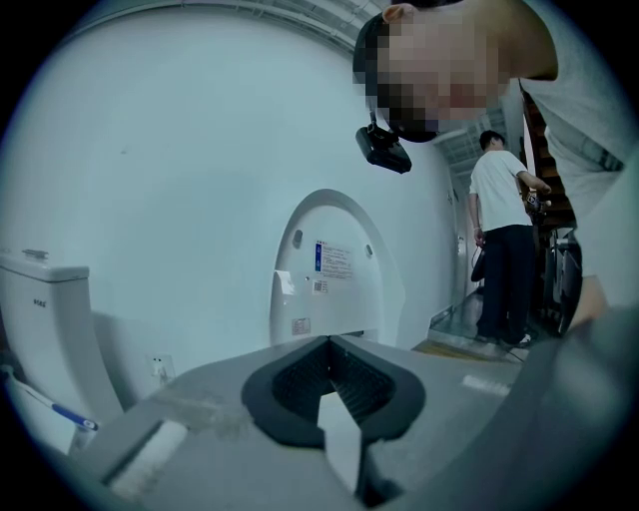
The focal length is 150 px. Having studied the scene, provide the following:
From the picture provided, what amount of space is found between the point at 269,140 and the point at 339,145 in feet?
1.04

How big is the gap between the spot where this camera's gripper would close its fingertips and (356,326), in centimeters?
36.1

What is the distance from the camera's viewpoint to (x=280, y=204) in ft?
1.38

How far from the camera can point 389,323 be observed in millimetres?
455

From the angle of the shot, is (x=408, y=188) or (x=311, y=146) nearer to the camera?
(x=311, y=146)

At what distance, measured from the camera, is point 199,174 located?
0.997ft

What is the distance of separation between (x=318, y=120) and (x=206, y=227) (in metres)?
0.61

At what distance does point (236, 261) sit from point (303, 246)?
17.9 cm

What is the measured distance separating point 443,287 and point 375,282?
130.9 cm

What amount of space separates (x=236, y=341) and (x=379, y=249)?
1.756ft

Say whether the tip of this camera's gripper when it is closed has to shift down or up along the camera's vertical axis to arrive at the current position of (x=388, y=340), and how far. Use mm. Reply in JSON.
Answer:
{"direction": "down", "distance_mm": 216}

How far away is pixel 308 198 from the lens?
1.297ft

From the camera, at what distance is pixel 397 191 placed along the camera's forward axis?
0.79m

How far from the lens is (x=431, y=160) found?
4.279ft

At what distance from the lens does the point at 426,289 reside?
0.99 m

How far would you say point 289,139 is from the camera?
44.0 cm

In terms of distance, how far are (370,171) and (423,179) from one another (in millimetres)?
800

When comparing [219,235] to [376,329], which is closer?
[219,235]

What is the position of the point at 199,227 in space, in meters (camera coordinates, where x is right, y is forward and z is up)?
(-0.308, 0.309, 0.080)

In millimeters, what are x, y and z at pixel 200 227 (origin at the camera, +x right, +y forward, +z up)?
(-305, 310, 80)

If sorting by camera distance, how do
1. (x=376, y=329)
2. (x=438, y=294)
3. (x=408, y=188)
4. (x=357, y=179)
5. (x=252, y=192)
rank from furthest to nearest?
(x=438, y=294) > (x=408, y=188) > (x=357, y=179) > (x=376, y=329) > (x=252, y=192)

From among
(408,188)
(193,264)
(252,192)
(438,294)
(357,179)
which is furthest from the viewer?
(438,294)

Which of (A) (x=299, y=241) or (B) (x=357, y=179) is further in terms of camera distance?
(B) (x=357, y=179)

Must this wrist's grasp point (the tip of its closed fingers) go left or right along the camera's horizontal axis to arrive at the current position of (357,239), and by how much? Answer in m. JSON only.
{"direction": "right", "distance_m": 0.113}

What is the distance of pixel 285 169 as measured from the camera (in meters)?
0.43

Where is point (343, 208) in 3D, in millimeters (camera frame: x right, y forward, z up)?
(75, 515, 181)

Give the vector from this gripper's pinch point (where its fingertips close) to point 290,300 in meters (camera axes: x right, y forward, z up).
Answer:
(-0.085, 0.230, -0.045)
